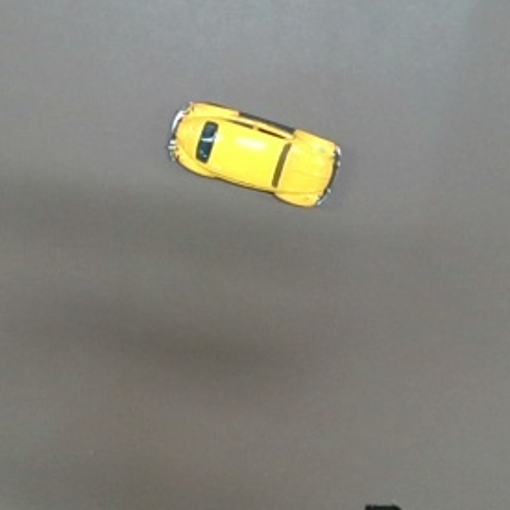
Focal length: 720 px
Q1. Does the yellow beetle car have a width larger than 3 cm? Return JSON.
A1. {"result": true}

